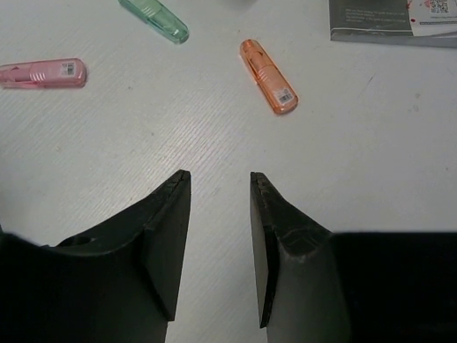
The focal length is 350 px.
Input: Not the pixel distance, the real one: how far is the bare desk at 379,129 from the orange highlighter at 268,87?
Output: 123 millimetres
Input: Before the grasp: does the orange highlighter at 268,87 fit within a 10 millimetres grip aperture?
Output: no
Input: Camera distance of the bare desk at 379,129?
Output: 354 millimetres
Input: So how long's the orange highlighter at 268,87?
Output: 88 millimetres
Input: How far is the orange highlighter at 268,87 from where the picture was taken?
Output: 344 millimetres
